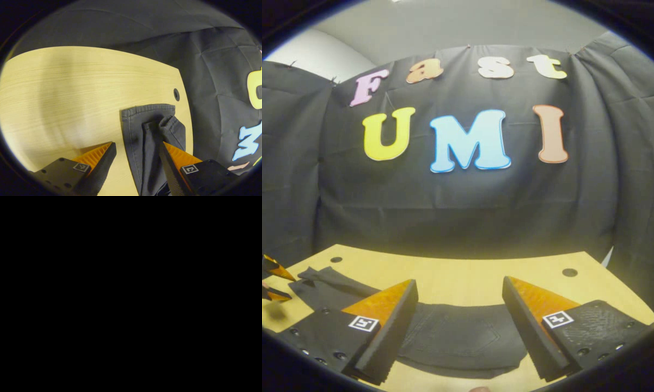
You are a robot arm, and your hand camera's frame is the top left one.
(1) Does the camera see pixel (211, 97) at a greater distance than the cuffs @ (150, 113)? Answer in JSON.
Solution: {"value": true}
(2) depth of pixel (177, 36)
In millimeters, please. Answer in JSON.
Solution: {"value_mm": 710}
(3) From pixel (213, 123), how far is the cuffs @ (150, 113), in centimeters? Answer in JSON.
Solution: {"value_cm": 61.9}
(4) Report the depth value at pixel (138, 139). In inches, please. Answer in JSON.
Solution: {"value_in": 7.6}
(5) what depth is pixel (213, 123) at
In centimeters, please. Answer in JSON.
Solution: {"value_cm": 47.7}
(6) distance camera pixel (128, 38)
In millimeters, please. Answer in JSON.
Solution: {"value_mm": 799}
